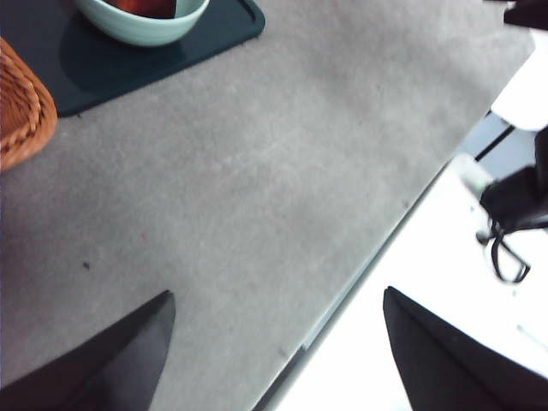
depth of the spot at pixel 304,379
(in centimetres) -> 30.1 centimetres.
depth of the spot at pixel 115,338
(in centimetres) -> 9.1 centimetres.
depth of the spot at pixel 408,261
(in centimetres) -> 39.2 centimetres.
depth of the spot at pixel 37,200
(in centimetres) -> 27.3 centimetres.
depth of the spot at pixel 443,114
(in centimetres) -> 53.0 centimetres.
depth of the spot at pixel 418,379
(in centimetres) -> 9.7 centimetres.
